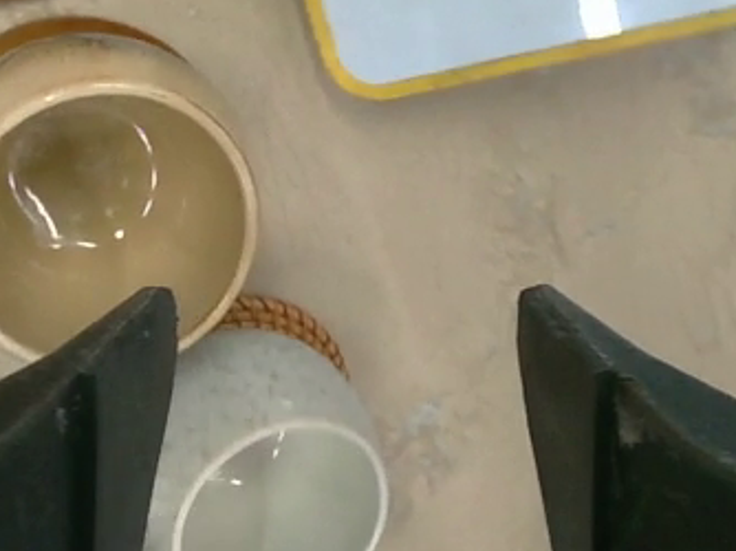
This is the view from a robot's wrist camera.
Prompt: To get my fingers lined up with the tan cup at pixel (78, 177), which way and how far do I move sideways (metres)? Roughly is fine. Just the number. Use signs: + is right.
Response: -0.10

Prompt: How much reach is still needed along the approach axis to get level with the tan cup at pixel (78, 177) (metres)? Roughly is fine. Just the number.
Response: 0.13

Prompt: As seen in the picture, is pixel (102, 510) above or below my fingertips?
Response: below

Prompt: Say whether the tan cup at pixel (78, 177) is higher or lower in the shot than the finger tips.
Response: higher

